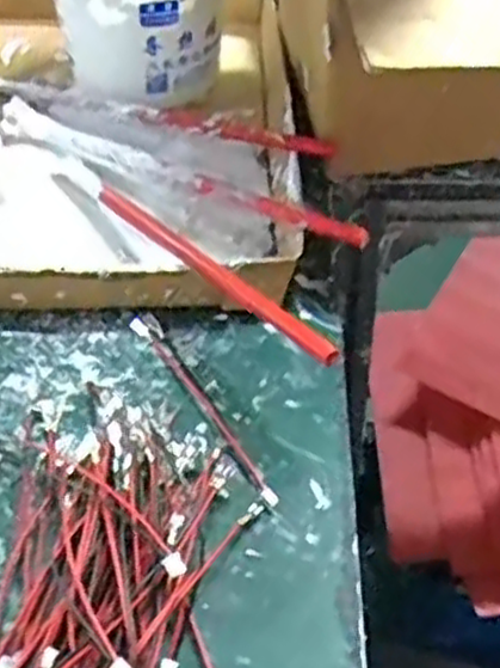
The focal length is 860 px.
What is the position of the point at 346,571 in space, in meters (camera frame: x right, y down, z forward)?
(0.044, 0.107, 0.382)

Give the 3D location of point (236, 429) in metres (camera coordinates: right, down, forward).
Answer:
(-0.006, 0.049, 0.437)

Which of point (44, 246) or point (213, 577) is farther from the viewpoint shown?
point (44, 246)

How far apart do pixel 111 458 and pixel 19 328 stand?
0.410 feet

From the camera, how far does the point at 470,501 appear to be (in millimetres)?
948

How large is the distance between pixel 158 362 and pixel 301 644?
170 millimetres

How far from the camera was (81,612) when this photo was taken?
345 millimetres

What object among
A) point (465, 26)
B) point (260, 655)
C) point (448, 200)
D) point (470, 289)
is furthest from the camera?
point (470, 289)

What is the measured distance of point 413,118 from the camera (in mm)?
543

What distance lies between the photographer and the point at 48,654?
1.130 ft

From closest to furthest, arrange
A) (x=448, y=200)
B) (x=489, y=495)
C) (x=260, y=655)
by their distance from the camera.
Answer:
(x=260, y=655)
(x=448, y=200)
(x=489, y=495)

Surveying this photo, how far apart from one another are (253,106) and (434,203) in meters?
0.151

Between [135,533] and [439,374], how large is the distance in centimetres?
69.2

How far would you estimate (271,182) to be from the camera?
22.12 inches

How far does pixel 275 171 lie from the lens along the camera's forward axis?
1.844 feet

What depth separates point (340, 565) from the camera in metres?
0.383

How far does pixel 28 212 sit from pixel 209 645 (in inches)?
11.72

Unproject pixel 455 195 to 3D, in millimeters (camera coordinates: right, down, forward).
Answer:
(138, -93, 573)

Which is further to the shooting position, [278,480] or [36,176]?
[36,176]

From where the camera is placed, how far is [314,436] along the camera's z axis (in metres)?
0.433

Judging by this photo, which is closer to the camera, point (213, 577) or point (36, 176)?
point (213, 577)

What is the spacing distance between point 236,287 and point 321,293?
88mm

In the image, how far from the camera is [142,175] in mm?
548
